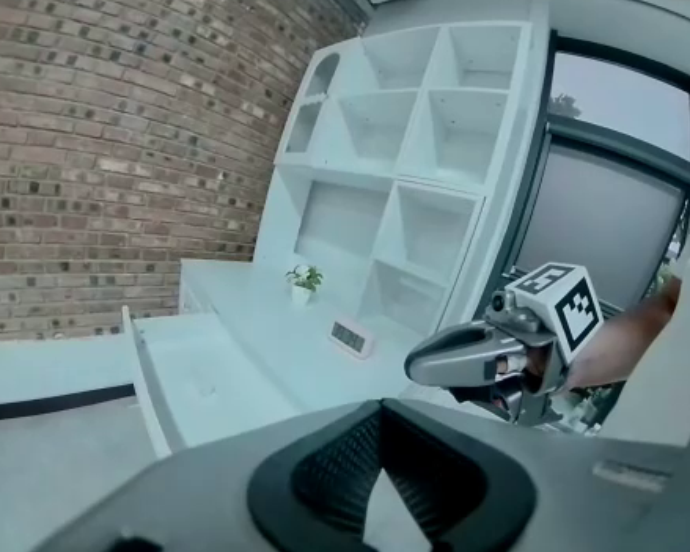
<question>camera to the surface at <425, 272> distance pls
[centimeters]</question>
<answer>roughly 66.8 cm</answer>
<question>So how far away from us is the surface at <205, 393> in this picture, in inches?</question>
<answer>roughly 19.6 in</answer>
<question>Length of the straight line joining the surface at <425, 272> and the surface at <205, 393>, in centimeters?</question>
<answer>roughly 66.5 cm</answer>
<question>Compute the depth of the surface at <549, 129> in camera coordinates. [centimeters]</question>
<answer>roughly 82.0 cm</answer>
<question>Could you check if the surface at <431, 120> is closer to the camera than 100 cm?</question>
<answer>yes</answer>
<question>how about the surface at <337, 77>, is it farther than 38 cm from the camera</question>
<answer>yes</answer>
